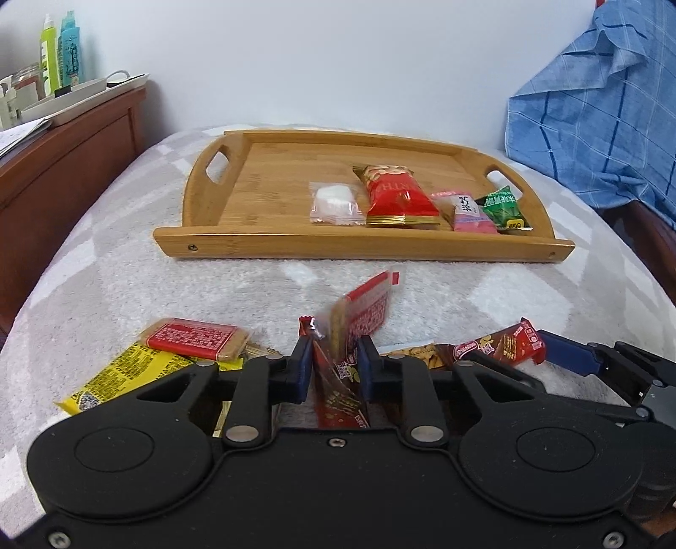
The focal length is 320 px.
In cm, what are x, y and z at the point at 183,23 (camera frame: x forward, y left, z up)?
(43.1, 30.3, 48.4)

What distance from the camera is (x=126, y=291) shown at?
209 millimetres

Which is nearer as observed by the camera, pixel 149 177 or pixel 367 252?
pixel 367 252

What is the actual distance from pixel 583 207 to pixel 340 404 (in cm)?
57.0

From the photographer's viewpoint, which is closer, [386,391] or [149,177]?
[386,391]

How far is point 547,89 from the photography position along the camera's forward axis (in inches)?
21.08

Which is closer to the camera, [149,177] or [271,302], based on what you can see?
[271,302]

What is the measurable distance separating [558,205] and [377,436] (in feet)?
1.66

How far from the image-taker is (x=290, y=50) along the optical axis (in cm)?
51.0

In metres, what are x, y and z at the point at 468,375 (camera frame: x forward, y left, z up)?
(0.086, -0.040, -0.033)

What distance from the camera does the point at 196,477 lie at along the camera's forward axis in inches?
1.72

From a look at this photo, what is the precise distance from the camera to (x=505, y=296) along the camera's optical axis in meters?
0.23

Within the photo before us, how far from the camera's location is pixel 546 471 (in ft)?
0.13

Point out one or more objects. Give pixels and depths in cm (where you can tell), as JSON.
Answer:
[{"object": "yellow pack", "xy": [127, 376], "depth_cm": 13.5}, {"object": "dark red bar", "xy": [338, 393], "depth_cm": 13.6}, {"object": "red-labelled biscuit pack", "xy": [363, 313], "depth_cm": 16.4}, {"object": "wooden cabinet", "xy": [64, 169]}, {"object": "pink pack", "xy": [467, 211], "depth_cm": 25.9}, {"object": "red peanut bag", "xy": [395, 197], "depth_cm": 25.4}]

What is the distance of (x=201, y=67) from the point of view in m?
0.51

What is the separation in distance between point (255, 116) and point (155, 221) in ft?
1.36

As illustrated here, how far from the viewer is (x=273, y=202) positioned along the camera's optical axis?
287 mm

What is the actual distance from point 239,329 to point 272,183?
0.18 metres
